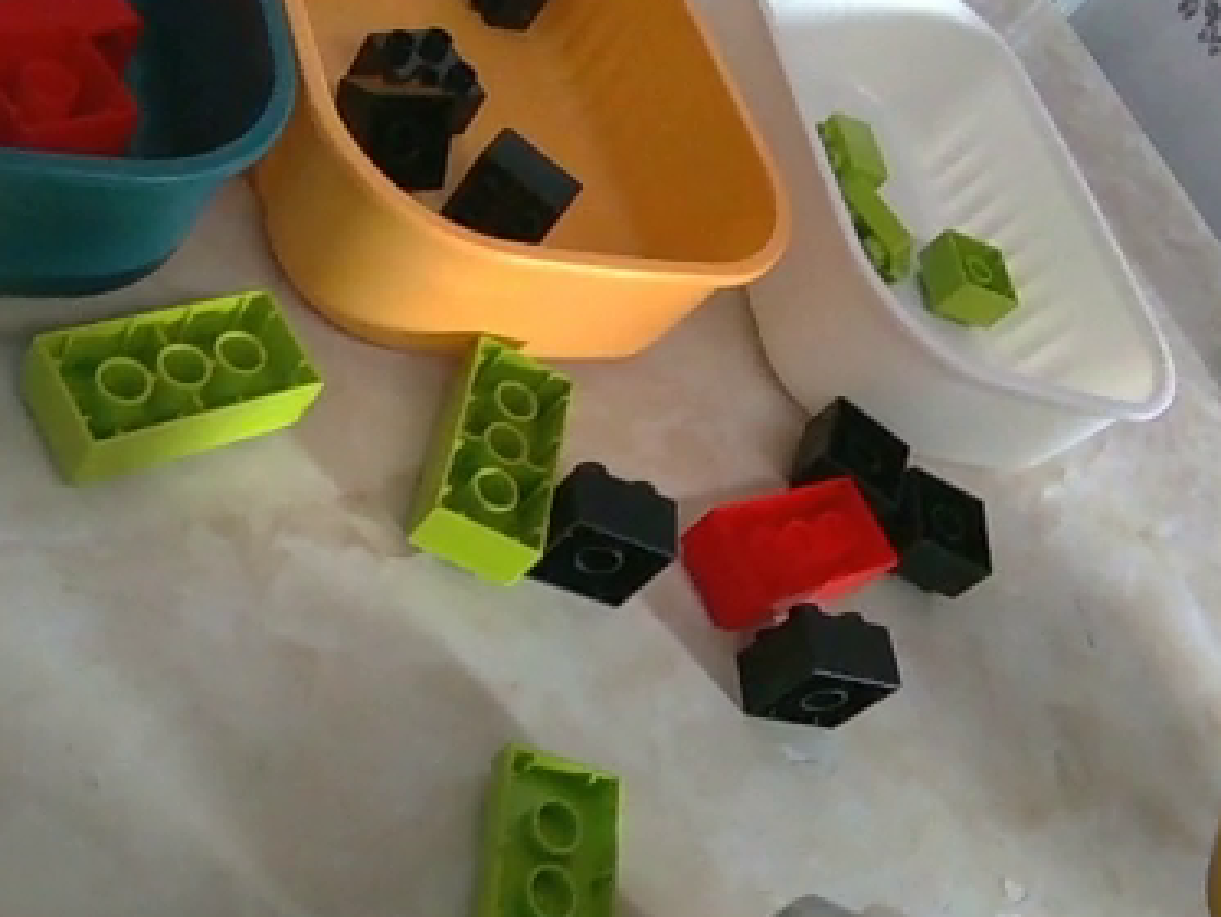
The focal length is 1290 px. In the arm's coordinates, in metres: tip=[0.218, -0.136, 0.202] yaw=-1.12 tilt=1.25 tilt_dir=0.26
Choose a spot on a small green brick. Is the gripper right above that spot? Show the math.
Small green brick: pixel (551, 859)
Where the gripper would land: below the picture
Error right in the picture ≈ 0.101 m
Error up in the picture ≈ 0.078 m
Picture right, in the arm's axes = (cos(yaw), sin(yaw)) = (cos(-1.12), sin(-1.12)) = (0.436, -0.900)
Picture up, in the arm's axes = (-sin(yaw), cos(yaw)) = (0.900, 0.436)
Move = error right * picture right + error up * picture up = 0.101 * (0.436, -0.900) + 0.078 * (0.900, 0.436) = (0.114, -0.057) m
New position = tip + move = (0.218, -0.136) + (0.114, -0.057) = (0.332, -0.193) m
Distance to move = sqrt(0.114^2 + (-0.057)^2) = 0.127 m
Lined up (within 0.02 m)? 0.127 >= 0.02, so no
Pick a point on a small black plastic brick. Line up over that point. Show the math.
Small black plastic brick: pixel (820, 669)
Where the gripper would land: below the picture
Error right in the picture ≈ 0.169 m
Error up in the picture ≈ 0.136 m
Picture right, in the arm's axes = (cos(yaw), sin(yaw)) = (cos(-1.12), sin(-1.12)) = (0.436, -0.900)
Picture up, in the arm's axes = (-sin(yaw), cos(yaw)) = (0.900, 0.436)
Move = error right * picture right + error up * picture up = 0.169 * (0.436, -0.900) + 0.136 * (0.900, 0.436) = (0.196, -0.093) m
New position = tip + move = (0.218, -0.136) + (0.196, -0.093) = (0.414, -0.229) m
Distance to move = sqrt(0.196^2 + (-0.093)^2) = 0.217 m
Lined up before the move (within 0.02 m)? 0.217 >= 0.02, so no
